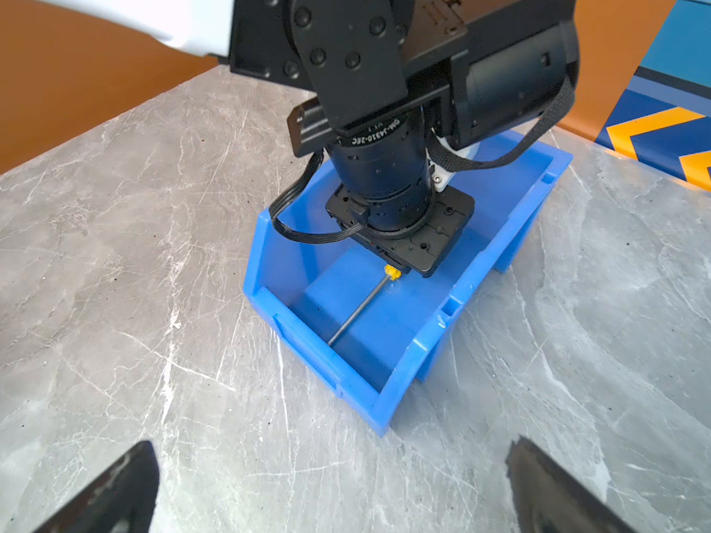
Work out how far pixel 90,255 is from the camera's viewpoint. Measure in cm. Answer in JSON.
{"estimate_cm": 38.9}
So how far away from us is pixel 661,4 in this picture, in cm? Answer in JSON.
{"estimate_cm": 37.6}
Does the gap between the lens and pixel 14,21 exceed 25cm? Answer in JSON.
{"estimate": true}
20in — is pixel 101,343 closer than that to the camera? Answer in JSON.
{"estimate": true}
